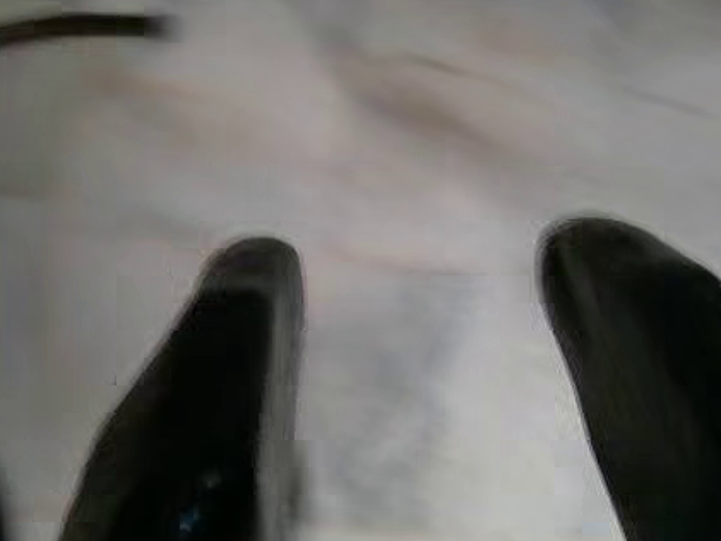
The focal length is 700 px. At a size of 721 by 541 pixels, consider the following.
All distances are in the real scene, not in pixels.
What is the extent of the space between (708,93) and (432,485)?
0.546 metres

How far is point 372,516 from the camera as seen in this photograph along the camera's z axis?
2.108 feet

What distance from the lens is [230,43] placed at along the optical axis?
0.765 meters

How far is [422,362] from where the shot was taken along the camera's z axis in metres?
0.666

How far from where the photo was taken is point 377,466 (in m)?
0.648

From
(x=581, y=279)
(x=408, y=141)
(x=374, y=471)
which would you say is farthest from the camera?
(x=408, y=141)

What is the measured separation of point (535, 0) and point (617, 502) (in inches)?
31.34

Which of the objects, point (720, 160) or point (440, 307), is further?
point (720, 160)

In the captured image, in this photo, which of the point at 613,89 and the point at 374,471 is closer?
the point at 374,471

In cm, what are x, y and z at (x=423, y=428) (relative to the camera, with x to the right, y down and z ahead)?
(5.9, 14.8, 65.5)

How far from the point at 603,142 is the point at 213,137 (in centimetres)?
44.0

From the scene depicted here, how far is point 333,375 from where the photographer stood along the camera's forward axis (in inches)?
25.95

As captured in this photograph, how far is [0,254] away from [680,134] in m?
0.787

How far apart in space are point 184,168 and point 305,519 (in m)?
0.389

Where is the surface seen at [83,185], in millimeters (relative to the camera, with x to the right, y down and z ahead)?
(-314, -96, 765)

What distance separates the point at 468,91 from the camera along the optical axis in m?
0.768

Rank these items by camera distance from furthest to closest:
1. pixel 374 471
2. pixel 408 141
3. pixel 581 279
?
1. pixel 408 141
2. pixel 374 471
3. pixel 581 279

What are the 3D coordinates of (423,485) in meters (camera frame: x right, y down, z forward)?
(0.058, 0.198, 0.649)

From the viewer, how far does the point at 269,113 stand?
0.756 metres

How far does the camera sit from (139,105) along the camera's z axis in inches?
30.14

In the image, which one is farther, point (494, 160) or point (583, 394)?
point (494, 160)

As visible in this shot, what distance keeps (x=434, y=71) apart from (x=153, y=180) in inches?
13.28

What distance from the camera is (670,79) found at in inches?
31.29
